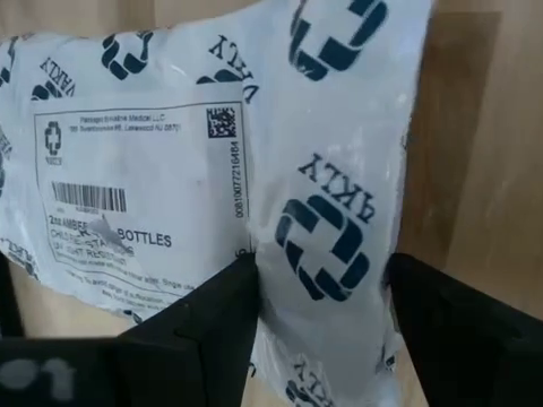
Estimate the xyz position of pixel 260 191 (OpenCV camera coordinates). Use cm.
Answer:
(-0.2, -0.3, 9.1)

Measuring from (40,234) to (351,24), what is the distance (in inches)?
5.32

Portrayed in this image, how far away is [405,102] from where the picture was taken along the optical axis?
6.9cm

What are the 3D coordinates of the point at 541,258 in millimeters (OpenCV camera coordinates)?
(66, 13, 85)

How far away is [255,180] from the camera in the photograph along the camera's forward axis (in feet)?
0.303

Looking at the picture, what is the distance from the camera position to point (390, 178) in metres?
0.073

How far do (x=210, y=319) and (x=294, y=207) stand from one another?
0.103ft

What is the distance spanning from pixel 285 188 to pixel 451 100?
0.046 meters

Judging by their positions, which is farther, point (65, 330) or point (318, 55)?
point (65, 330)

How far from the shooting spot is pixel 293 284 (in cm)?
9.1

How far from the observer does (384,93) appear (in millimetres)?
71

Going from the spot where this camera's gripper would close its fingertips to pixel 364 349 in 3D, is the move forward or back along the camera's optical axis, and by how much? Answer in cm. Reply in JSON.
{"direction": "back", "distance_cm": 2.1}

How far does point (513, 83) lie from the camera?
0.079 metres

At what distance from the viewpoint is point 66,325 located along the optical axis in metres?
0.265

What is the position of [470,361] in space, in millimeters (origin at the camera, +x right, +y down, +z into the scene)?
(37, 29, 64)

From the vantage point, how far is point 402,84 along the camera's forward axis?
0.069 m

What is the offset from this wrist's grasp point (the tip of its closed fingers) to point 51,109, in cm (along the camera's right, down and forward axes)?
(-8.8, -5.1, 1.4)

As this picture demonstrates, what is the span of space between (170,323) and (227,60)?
6.1cm

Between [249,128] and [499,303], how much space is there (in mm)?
67

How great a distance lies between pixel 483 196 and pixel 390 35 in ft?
0.156

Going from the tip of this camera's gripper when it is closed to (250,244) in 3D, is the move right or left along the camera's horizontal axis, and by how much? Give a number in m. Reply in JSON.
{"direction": "left", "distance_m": 0.023}

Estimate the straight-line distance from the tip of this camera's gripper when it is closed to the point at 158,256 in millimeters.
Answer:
53

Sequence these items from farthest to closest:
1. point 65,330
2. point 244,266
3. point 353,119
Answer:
point 65,330 → point 244,266 → point 353,119

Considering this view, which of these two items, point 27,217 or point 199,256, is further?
point 27,217

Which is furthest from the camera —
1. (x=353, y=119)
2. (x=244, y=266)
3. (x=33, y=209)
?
(x=33, y=209)

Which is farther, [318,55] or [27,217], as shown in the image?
[27,217]

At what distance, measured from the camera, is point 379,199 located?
0.076 m
